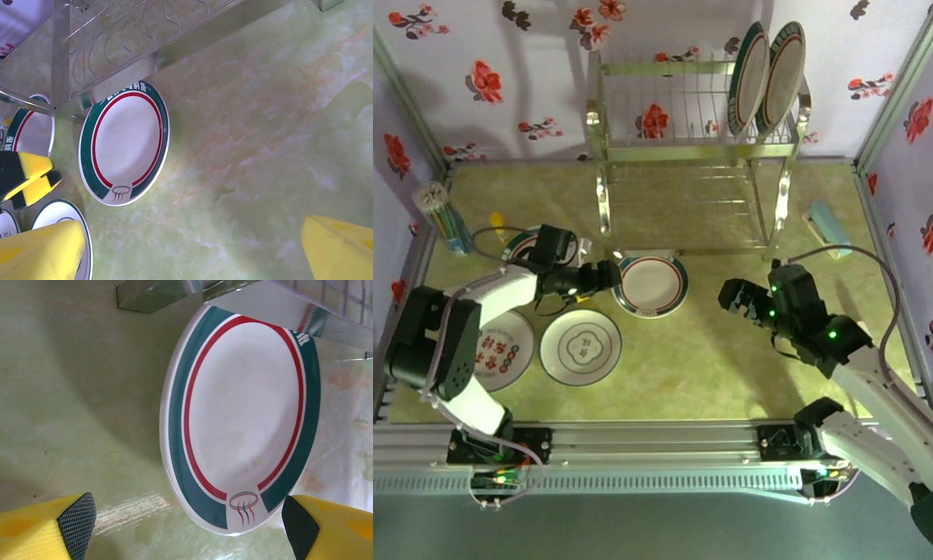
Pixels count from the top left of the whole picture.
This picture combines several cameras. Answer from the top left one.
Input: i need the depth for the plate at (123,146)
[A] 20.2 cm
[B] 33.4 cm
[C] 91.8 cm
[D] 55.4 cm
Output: [B] 33.4 cm
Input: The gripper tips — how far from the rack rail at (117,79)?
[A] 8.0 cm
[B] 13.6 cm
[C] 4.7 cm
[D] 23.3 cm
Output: [D] 23.3 cm
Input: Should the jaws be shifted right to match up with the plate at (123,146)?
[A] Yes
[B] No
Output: [B] No
